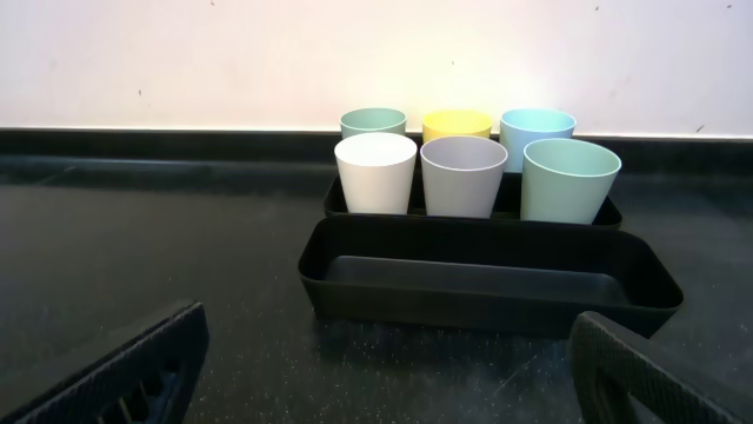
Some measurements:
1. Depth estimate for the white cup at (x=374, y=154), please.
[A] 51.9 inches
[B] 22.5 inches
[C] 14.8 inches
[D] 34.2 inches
C
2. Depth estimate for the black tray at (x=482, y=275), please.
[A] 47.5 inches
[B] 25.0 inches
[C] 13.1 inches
C
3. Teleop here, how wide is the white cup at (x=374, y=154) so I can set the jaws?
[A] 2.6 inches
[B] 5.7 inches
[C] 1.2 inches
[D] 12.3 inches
A
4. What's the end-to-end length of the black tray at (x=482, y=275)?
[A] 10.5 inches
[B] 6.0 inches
A
